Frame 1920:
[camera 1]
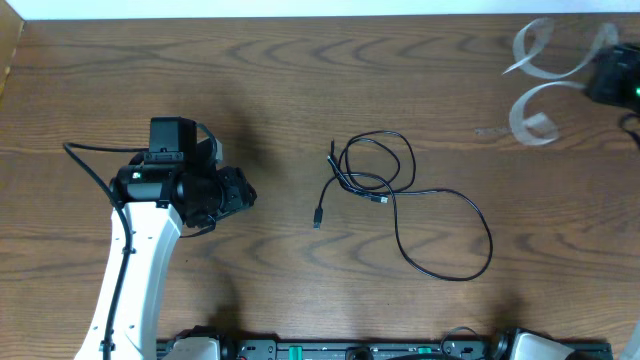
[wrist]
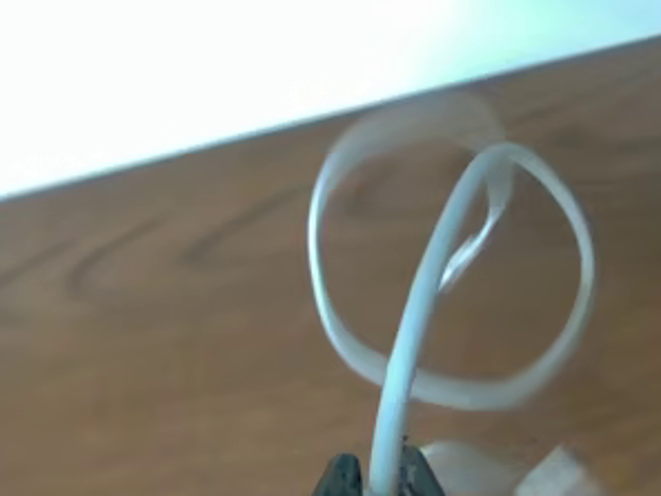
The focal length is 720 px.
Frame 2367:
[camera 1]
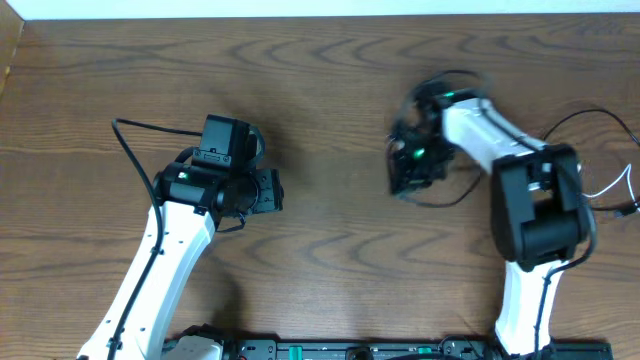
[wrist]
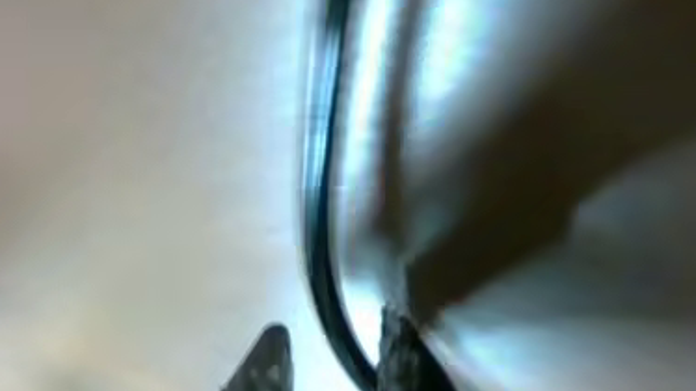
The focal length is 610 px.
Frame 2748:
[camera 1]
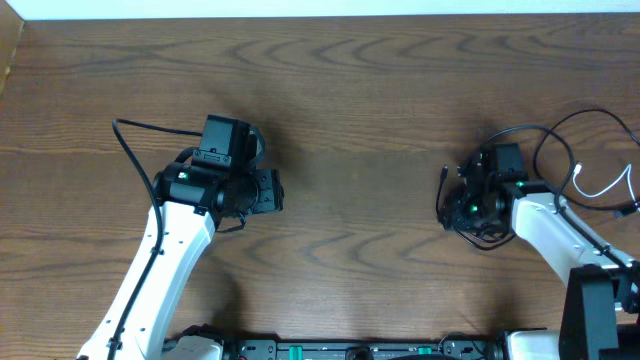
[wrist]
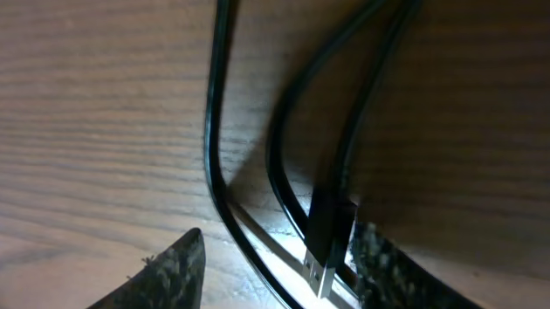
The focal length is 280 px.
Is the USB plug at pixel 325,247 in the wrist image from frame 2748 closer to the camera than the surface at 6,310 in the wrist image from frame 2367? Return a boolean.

true

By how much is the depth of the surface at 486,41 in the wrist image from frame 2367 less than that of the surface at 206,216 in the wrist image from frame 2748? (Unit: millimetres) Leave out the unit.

44

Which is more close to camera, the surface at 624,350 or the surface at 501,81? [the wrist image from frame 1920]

surface at 624,350

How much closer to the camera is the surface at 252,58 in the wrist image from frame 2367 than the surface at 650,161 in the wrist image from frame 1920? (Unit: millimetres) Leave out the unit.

423

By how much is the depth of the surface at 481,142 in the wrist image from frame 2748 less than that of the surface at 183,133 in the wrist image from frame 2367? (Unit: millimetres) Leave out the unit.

21

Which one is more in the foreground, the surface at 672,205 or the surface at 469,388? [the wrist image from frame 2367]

surface at 672,205

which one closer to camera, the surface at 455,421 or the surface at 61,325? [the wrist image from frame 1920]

surface at 455,421

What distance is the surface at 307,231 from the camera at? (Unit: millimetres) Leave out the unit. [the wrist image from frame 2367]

100

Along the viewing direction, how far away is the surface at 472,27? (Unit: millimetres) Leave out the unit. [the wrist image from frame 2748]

70

